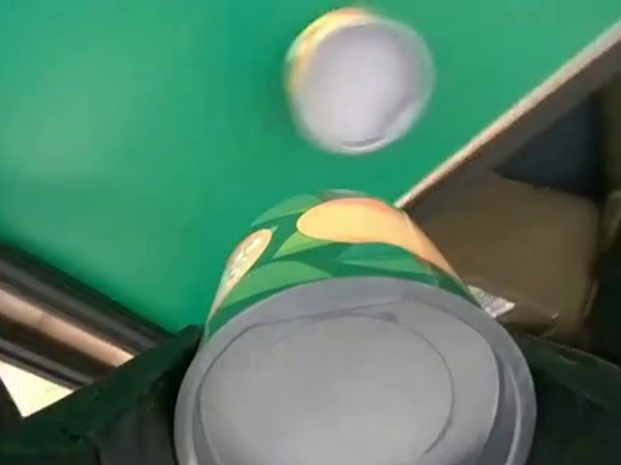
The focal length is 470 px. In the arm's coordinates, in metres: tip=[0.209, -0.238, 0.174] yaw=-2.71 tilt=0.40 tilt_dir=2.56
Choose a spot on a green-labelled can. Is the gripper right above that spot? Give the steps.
Green-labelled can: at (355, 390)
Spot straight below the gripper: (343, 345)
Gap right in the picture ~ -0.004 m
Gap up in the picture ~ 0.012 m, after correcting for the viewing angle (in raw pixels, the point is below the landing spot)
Picture right, in the arm's axes = (cos(yaw), sin(yaw)) = (cos(-2.71), sin(-2.71)) = (-0.908, -0.418)
Picture up, in the arm's axes = (-sin(yaw), cos(yaw)) = (0.418, -0.908)
Move = gap right * picture right + gap up * picture up = -0.004 * (-0.908, -0.418) + 0.012 * (0.418, -0.908) = (0.009, -0.009) m
Target = tip + move = (0.209, -0.238) + (0.009, -0.009) = (0.218, -0.247) m
Distance to move = sqrt(0.009**2 + (-0.009)**2) = 0.013 m
Lined up (within 0.02 m)? 0.013 < 0.02, so yes
